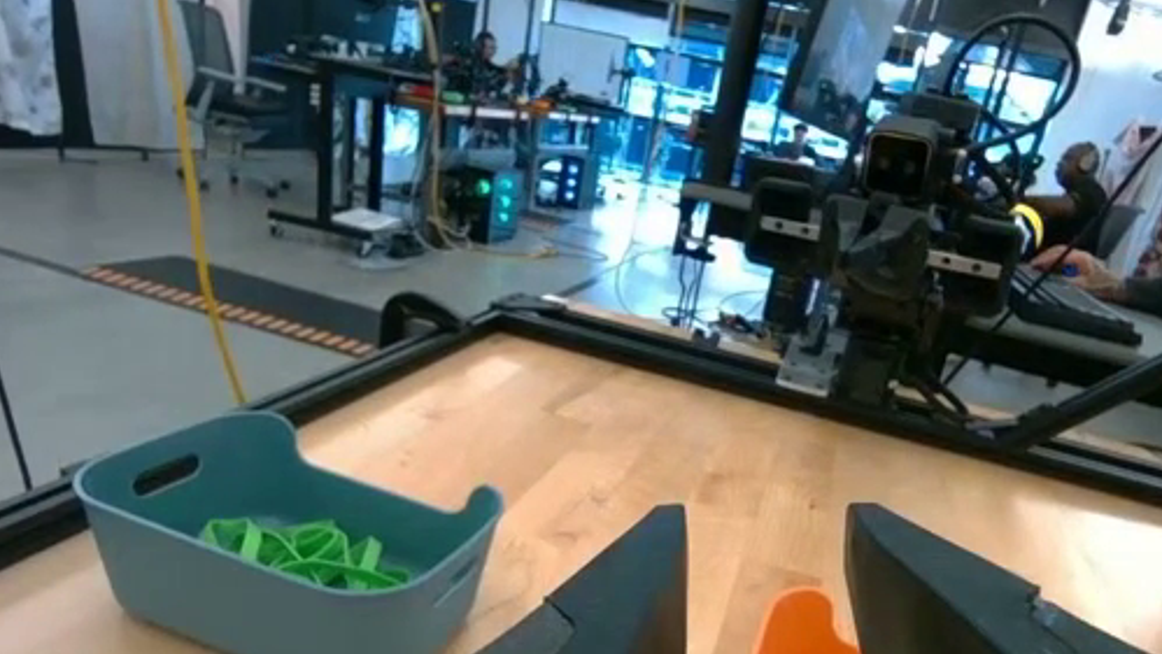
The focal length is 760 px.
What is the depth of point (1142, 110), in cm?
371.0
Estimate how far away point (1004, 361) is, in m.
0.994
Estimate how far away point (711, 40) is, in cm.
409.9
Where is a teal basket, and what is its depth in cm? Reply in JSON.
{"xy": [345, 641], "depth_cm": 27.2}
